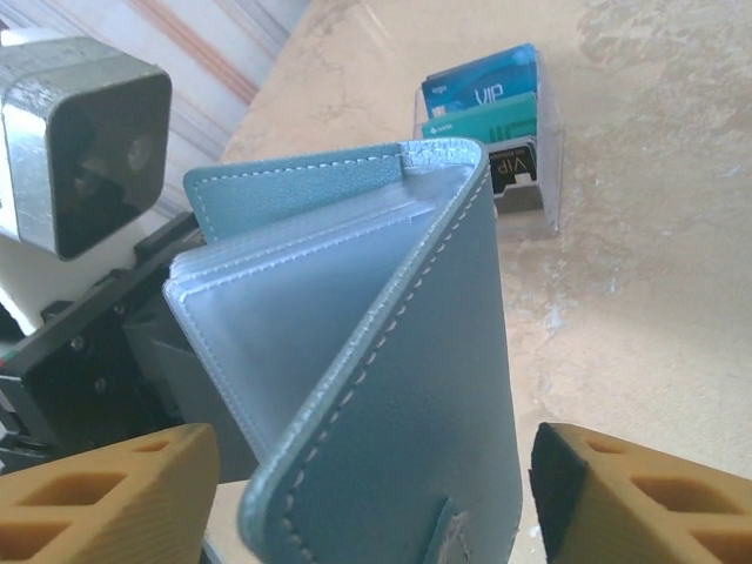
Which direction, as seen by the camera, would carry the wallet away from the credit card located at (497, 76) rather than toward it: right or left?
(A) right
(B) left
B
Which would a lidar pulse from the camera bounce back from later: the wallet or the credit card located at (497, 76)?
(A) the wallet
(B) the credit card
B
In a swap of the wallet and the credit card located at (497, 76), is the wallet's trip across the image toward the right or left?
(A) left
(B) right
B
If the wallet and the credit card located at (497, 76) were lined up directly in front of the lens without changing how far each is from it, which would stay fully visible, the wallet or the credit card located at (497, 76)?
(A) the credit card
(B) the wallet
B
